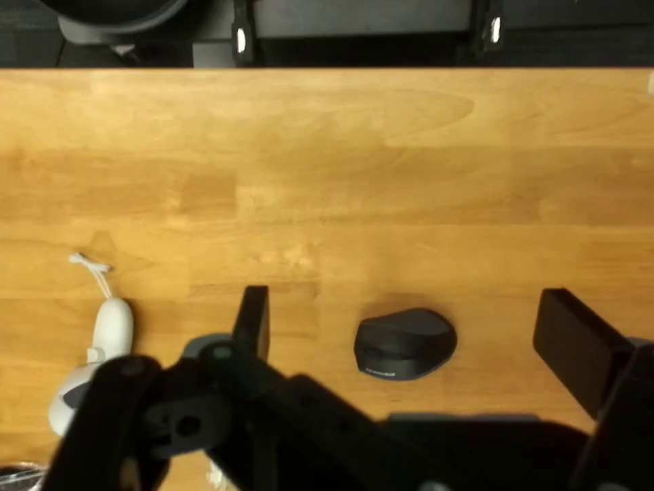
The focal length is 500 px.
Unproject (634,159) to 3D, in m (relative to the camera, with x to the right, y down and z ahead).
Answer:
(0.296, -0.082, 0.496)

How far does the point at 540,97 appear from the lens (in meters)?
0.482

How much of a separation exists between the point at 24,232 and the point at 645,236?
62.4cm

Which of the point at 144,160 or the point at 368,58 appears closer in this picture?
the point at 144,160

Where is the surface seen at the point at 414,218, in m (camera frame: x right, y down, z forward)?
(0.087, -0.027, 0.502)

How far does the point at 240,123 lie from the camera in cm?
47.9

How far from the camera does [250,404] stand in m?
0.094

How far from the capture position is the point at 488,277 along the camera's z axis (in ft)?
1.691

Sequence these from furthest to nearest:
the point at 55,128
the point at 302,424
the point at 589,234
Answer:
the point at 589,234 → the point at 55,128 → the point at 302,424

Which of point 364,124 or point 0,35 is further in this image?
point 0,35

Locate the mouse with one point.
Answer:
[406,344]

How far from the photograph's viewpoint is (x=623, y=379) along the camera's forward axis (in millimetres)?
101

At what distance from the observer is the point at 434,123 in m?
0.484

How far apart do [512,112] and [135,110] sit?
1.182 ft

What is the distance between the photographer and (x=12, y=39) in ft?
3.951

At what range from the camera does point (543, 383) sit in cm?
54.0

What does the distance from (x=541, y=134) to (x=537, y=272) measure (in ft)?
0.450

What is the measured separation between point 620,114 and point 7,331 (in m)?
0.654
